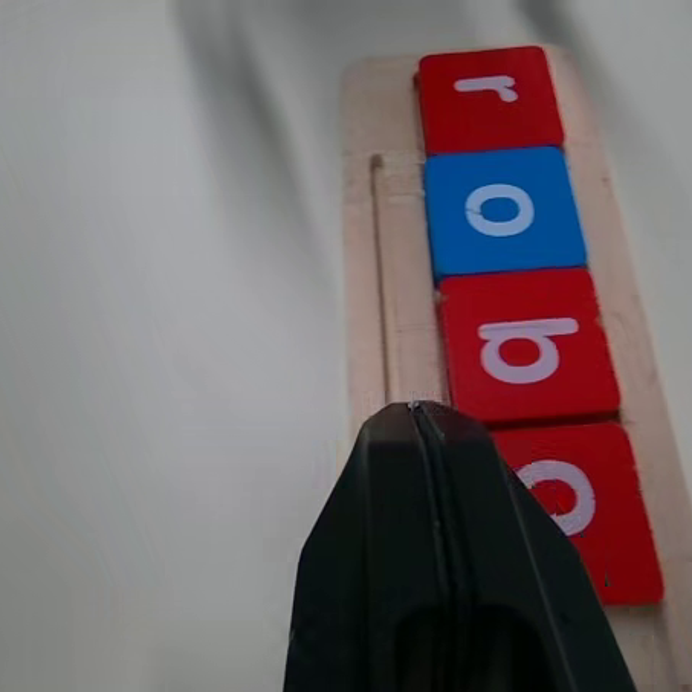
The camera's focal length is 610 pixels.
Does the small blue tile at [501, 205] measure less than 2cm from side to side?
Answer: Nope.
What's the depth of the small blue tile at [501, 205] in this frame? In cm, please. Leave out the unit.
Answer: 13
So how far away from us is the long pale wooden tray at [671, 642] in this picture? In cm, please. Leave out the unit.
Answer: 11
